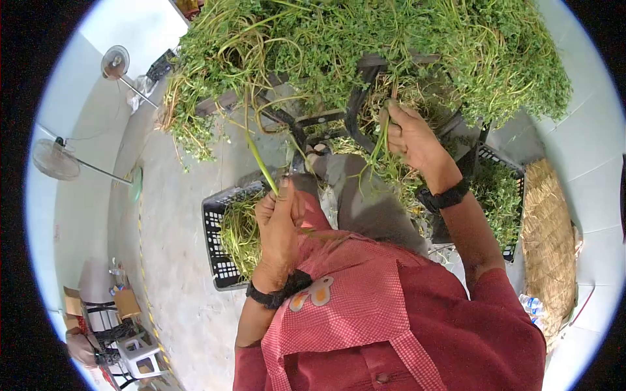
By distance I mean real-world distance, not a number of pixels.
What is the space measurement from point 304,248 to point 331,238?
6.2 cm

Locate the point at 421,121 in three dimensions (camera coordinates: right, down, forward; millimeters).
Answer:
(136, -118, 266)

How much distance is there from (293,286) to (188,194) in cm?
139.7

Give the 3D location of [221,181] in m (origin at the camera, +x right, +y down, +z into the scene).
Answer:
(-0.732, -0.119, 1.197)

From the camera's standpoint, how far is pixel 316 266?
0.359 metres

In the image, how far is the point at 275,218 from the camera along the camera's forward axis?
0.769ft

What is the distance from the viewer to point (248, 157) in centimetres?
121.9

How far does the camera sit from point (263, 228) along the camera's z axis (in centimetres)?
24.4

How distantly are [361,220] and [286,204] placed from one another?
10.76 inches

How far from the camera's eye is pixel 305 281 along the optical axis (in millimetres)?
309

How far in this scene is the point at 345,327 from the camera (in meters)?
0.186

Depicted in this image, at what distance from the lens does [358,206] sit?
0.482m

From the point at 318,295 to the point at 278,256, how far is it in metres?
0.072

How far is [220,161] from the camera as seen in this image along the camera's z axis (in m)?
1.204

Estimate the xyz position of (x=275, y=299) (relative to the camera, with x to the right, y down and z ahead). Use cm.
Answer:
(-8.1, 14.5, 25.7)

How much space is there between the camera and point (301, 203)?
272 millimetres
